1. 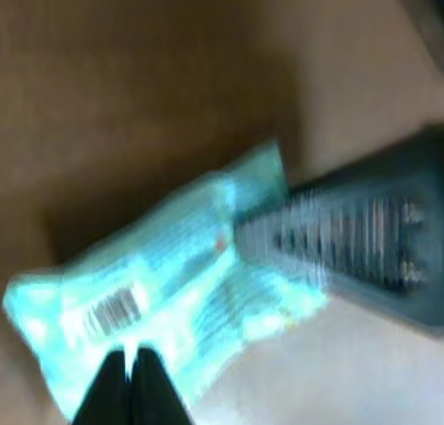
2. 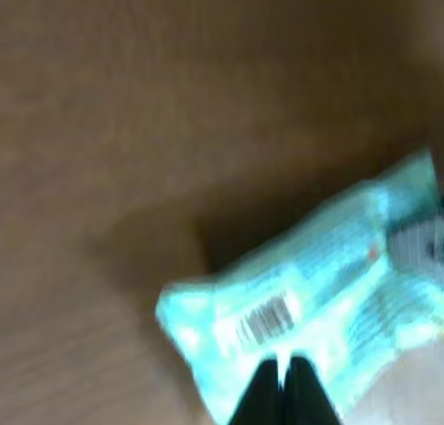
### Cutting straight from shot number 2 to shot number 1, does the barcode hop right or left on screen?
left

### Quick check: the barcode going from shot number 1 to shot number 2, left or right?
right

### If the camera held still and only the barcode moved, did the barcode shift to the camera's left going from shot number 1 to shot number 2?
no

